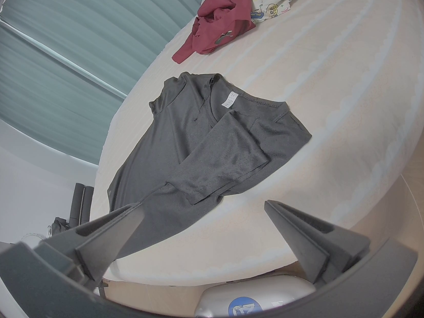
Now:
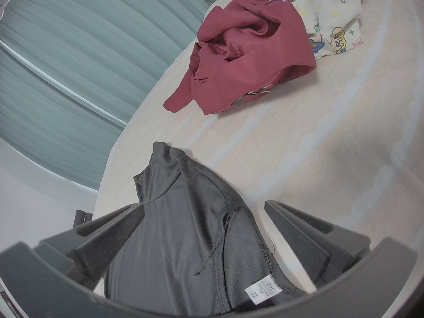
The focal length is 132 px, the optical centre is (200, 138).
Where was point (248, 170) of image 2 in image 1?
[222, 67]
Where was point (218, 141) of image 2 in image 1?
[208, 64]
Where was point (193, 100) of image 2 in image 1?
[193, 52]
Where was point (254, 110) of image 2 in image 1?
[227, 47]
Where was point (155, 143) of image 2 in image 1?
[166, 80]
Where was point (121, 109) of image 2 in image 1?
[122, 82]
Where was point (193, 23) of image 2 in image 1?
[191, 5]
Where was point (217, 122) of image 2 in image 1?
[208, 57]
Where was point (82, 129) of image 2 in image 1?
[84, 102]
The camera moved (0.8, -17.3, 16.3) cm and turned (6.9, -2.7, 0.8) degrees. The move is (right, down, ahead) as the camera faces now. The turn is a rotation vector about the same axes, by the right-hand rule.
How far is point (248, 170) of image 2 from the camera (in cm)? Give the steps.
Same point in image 1: (222, 67)
Lens distortion: too large to triangulate
Depth by eye ≈ 14.8 cm
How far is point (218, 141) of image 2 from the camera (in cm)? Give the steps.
Same point in image 1: (208, 64)
Lens distortion: too large to triangulate
Depth by eye ≈ 20.6 cm
